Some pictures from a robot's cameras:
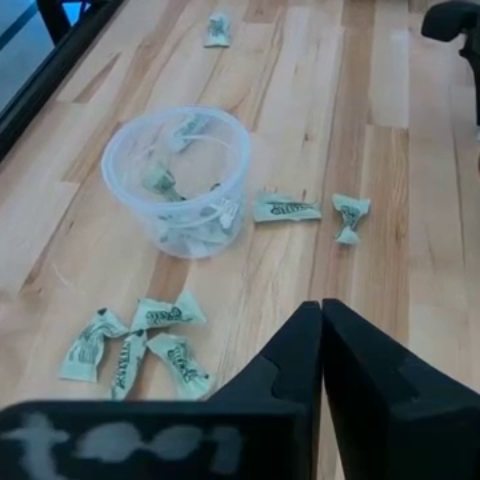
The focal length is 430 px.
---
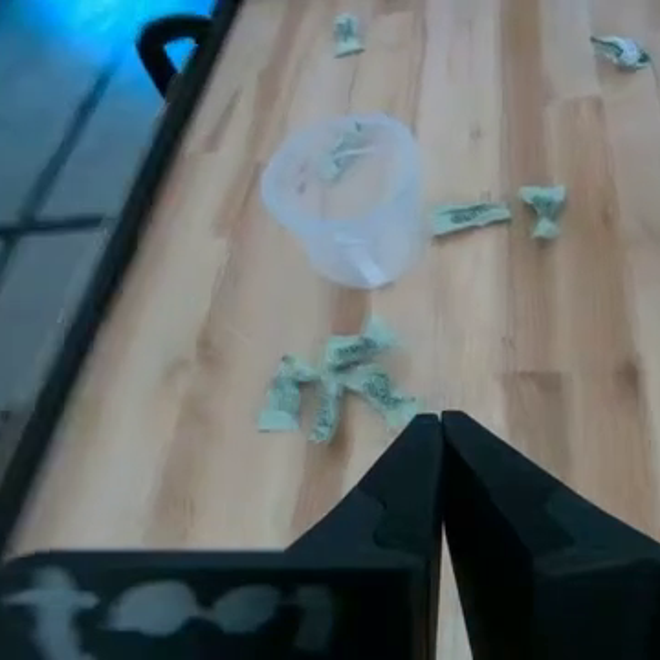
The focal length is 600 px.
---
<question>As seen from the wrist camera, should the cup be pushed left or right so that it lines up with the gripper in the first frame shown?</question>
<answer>right</answer>
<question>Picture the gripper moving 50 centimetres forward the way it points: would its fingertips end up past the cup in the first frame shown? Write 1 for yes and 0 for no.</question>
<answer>1</answer>
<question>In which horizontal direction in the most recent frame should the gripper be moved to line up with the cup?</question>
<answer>left</answer>
